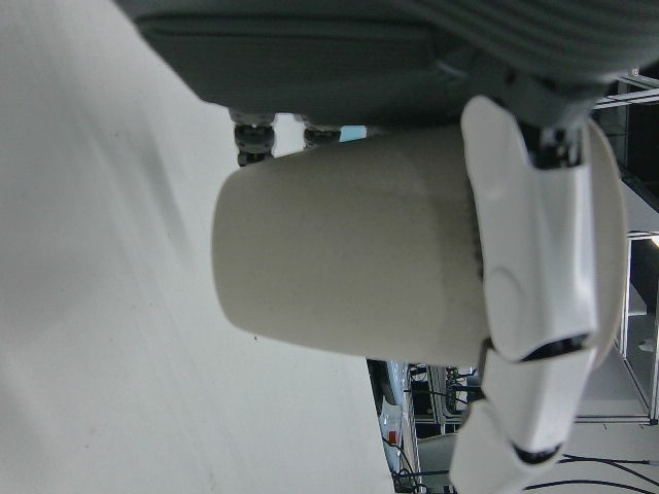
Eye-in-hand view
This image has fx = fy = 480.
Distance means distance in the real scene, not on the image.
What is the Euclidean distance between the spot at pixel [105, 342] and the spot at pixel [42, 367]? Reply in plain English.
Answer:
Roughly 3.8 cm in a straight line.
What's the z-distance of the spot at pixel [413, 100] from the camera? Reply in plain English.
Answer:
Its depth is about 9.3 cm.
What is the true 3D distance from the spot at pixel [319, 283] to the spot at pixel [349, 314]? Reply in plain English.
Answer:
It's about 1.1 cm.
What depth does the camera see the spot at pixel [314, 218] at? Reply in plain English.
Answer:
Looks like 11.9 cm.
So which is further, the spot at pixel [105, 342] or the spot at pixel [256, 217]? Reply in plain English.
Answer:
The spot at pixel [105, 342], it's more distant.
